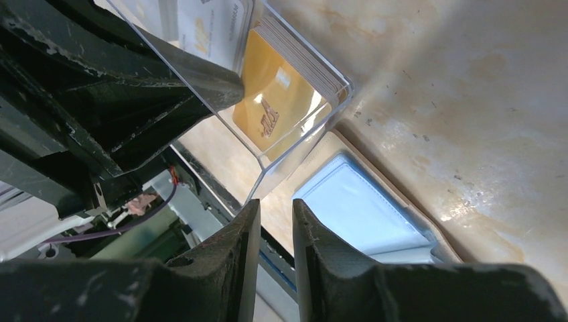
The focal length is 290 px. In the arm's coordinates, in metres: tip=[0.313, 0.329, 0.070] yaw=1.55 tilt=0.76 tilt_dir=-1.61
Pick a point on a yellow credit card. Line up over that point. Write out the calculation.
Yellow credit card: at (282, 98)
Where the gripper would land: (334, 152)
Error right in the picture ≈ -0.024 m
Error up in the picture ≈ 0.038 m
Picture right, in the arm's axes = (cos(yaw), sin(yaw)) = (cos(1.55), sin(1.55)) = (0.021, 1.000)
Picture up, in the arm's axes = (-sin(yaw), cos(yaw)) = (-1.000, 0.021)
Move = error right * picture right + error up * picture up = -0.024 * (0.021, 1.000) + 0.038 * (-1.000, 0.021) = (-0.039, -0.023) m
Goal = tip + move = (0.313, 0.329) + (-0.039, -0.023) = (0.274, 0.306) m
Length of the move = sqrt((-0.039)^2 + (-0.023)^2) = 0.045 m
Lined up before the move (within 0.02 m)? 0.045 >= 0.02, so no
